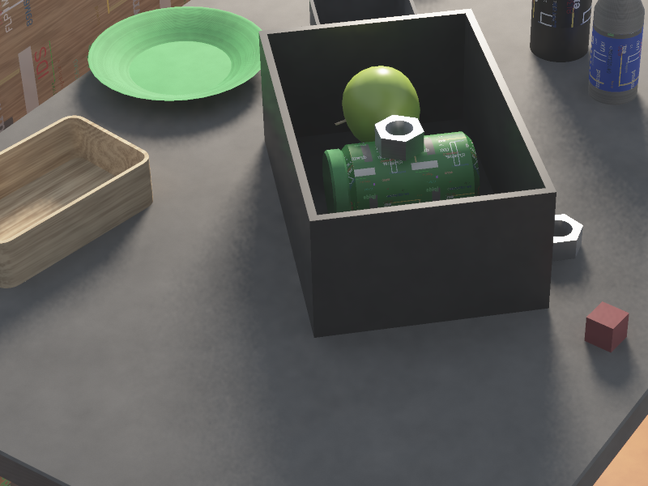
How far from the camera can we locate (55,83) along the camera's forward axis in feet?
6.533

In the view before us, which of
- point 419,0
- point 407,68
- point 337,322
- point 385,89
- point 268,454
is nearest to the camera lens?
point 268,454

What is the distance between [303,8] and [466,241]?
55.0cm

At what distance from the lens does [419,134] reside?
154.8 cm

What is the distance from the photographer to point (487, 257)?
1.461m

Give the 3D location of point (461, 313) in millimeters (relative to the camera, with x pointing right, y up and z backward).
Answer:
(114, -58, -1491)

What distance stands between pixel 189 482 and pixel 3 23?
0.714 meters

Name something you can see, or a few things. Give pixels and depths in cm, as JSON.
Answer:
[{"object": "plate", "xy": [176, 53], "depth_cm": 184.1}, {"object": "nut", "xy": [398, 138], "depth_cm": 154.3}]

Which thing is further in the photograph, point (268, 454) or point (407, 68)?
point (407, 68)

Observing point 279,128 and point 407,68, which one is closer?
point 279,128

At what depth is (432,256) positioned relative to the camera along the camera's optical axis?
145.0cm

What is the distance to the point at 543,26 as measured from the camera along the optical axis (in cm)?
180.0

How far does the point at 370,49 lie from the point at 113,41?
1.023 ft

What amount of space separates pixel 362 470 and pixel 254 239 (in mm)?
307

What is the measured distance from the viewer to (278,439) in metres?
1.385

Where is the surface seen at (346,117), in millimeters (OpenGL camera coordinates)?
(20, 113, -1609)

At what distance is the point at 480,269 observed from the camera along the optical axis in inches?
57.74

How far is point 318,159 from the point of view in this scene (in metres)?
1.684
